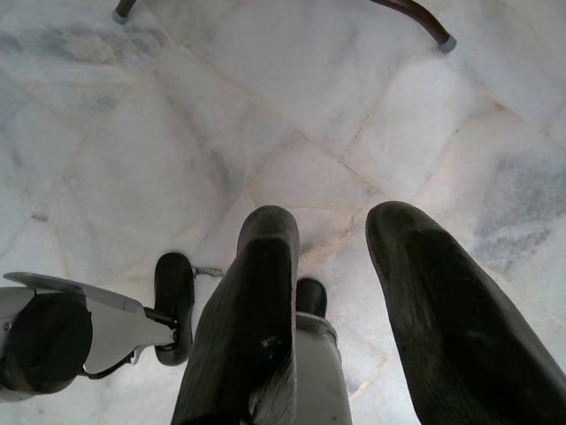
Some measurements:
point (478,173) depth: 23.5 in.
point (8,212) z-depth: 25.7 in.
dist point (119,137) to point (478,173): 25.1 in.
